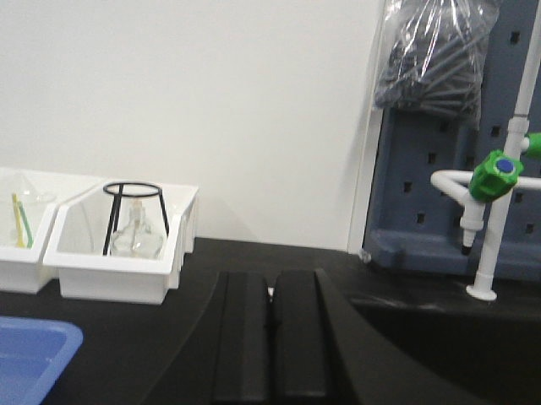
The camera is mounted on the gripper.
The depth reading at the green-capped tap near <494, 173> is 0.434m.
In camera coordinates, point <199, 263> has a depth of 0.688m.
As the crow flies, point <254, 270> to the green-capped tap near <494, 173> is 0.386m.
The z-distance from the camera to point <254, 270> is 0.682m.
